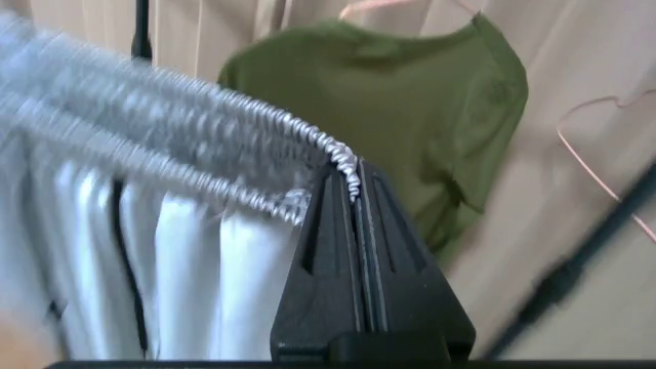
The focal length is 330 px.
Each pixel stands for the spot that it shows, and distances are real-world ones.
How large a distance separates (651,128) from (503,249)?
0.300 m

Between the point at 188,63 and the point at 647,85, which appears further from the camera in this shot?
the point at 188,63

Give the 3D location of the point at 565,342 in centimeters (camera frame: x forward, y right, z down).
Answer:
(71.5, 52.3, 34.1)

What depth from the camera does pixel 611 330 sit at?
0.664 meters

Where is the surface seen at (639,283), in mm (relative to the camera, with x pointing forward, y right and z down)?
(598, 573, 177)

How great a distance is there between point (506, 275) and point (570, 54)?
43.0cm

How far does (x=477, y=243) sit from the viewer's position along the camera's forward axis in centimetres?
66.5

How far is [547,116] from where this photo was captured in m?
0.518

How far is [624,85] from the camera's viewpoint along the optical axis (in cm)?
46.6

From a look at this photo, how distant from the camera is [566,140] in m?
0.525

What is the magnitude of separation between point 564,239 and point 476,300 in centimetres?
23.0

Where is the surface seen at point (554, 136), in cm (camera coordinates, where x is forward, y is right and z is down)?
(52.8, 36.7, -7.9)

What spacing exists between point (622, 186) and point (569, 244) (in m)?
0.136

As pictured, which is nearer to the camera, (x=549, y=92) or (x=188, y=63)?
(x=549, y=92)

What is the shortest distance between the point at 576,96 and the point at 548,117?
0.145 feet

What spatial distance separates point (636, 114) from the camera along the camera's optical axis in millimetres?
480

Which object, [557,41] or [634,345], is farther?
[634,345]

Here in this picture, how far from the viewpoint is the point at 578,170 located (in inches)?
21.31

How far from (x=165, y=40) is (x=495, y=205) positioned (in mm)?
756

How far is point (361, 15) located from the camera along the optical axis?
53.7cm

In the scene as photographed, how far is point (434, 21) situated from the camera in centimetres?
51.1
